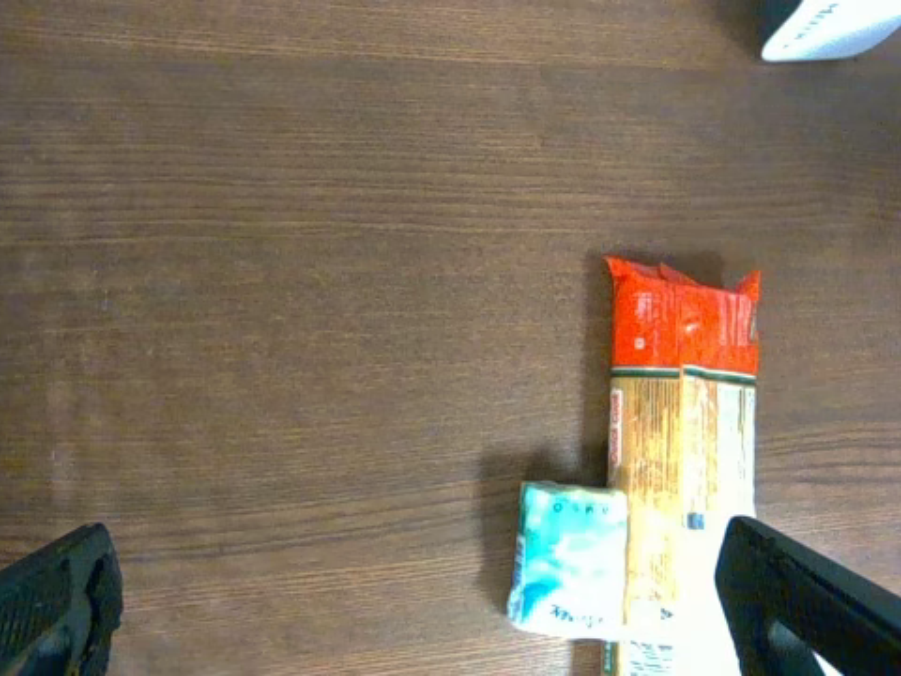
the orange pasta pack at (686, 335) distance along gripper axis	22.9 cm
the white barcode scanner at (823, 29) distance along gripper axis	34.8 cm
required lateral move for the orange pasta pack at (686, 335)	right
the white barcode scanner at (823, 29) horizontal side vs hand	right
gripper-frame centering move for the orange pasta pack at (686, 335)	14.4 cm right and 7.2 cm down
